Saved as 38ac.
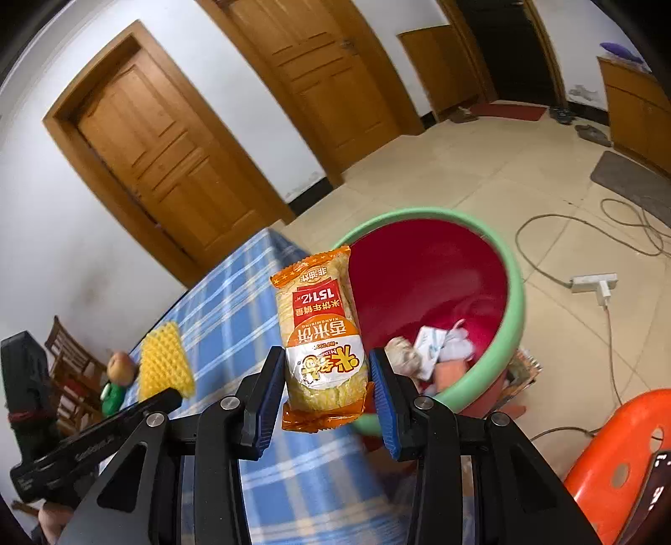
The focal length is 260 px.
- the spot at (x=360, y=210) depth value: 144 centimeters.
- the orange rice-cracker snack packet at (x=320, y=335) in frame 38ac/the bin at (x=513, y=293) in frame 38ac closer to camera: The orange rice-cracker snack packet.
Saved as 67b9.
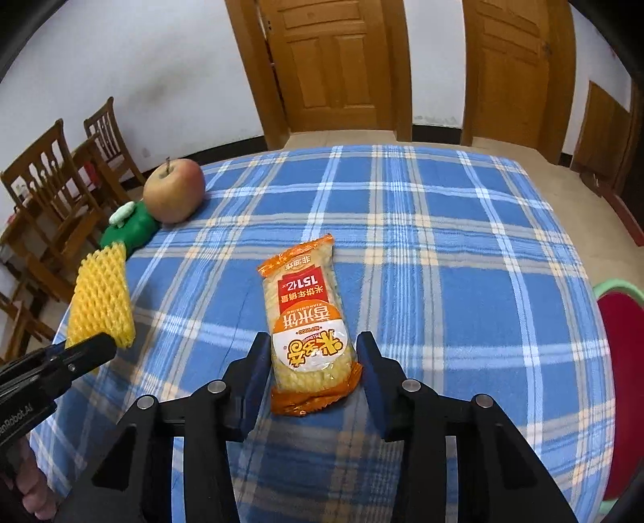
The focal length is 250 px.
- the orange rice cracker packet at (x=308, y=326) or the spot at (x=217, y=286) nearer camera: The orange rice cracker packet at (x=308, y=326).
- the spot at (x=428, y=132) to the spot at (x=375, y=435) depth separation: 121 centimeters.
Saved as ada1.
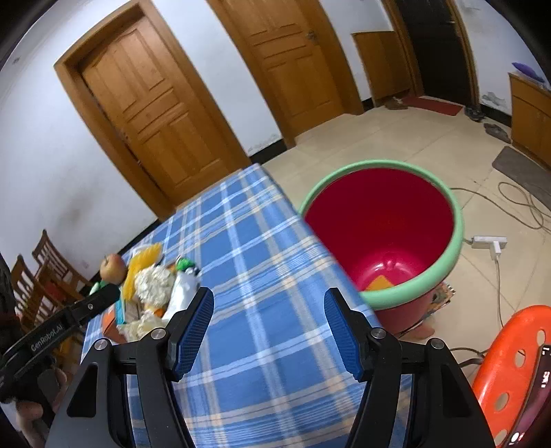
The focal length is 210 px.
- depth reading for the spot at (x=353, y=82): 157 centimeters.
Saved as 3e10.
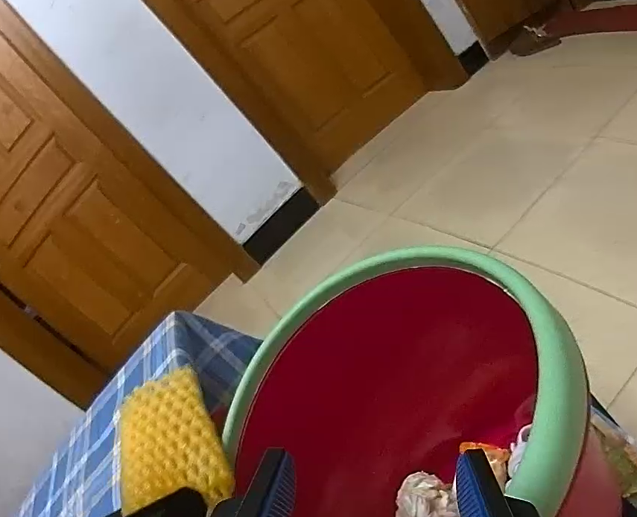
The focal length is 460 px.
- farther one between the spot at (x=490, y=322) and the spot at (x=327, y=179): The spot at (x=327, y=179).
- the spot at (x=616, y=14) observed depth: 170 centimeters.
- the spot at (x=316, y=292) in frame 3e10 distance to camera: 33 centimeters.
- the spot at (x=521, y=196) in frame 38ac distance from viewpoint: 86 centimeters.
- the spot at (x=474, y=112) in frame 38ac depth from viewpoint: 161 centimeters.
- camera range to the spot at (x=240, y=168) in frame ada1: 196 centimeters.
